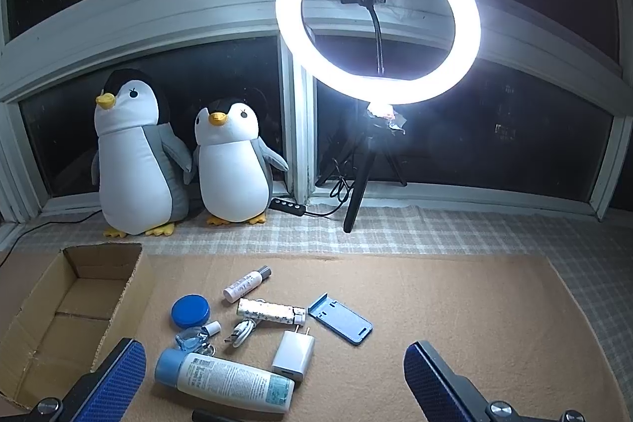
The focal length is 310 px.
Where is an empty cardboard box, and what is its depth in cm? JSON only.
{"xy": [23, 372], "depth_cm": 29.0}
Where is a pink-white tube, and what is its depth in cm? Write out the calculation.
Location: (246, 284)
Edge pixels: (224, 299), (270, 268)
Apparent size = sqrt((270 - 224)**2 + (299 - 268)**2) = 55 px
Actual size ~ 7.6 cm
Distance from the camera = focal length * actual size / apparent size = 310 * 7.6 / 55 = 42.8 cm
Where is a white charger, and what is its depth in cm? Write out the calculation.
Location: (294, 354)
Edge pixels: (277, 349), (309, 362)
Apparent size = sqrt((309 - 277)**2 + (362 - 349)**2) = 35 px
Actual size ~ 3.6 cm
Distance from the camera = focal length * actual size / apparent size = 310 * 3.6 / 35 = 31.9 cm
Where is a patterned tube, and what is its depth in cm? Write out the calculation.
Location: (270, 310)
Edge pixels: (237, 307), (305, 318)
Apparent size = sqrt((305 - 237)**2 + (318 - 307)**2) = 69 px
Actual size ~ 8.2 cm
Distance from the camera = focal length * actual size / apparent size = 310 * 8.2 / 69 = 36.8 cm
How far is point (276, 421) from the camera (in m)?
0.27
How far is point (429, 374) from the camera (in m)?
0.09
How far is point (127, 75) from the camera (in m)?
0.41
